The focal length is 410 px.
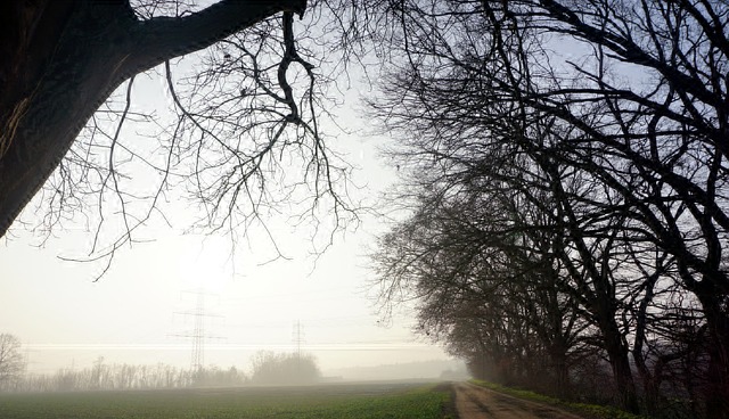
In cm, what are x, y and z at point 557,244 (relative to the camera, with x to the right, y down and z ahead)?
(344, 62, 733)

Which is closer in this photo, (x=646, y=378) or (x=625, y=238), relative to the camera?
(x=625, y=238)

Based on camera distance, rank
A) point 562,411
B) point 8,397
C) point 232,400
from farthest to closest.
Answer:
1. point 8,397
2. point 232,400
3. point 562,411

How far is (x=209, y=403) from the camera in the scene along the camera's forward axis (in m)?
39.9

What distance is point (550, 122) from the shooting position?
5441mm

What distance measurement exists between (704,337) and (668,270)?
1.77 meters

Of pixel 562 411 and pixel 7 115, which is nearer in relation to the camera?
pixel 7 115

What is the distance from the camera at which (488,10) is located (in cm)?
361

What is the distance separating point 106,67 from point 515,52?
3384 mm

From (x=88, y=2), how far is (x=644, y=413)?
1411 cm

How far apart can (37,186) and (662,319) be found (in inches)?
406

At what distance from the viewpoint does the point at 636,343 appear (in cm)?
1059

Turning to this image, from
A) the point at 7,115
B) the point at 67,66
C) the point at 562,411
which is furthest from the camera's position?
the point at 562,411

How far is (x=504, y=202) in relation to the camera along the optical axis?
19.4 ft

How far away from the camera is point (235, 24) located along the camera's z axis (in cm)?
230

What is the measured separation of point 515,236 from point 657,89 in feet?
10.3

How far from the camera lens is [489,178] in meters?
5.32

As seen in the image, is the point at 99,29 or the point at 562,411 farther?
the point at 562,411

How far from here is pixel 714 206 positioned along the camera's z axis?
5.97 metres

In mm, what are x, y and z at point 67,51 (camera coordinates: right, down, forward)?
(-1272, -676, 1765)

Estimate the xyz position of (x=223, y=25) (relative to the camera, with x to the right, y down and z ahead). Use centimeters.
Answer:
(-77, -101, 225)

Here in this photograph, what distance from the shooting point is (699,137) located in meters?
5.68

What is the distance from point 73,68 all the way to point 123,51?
272 millimetres
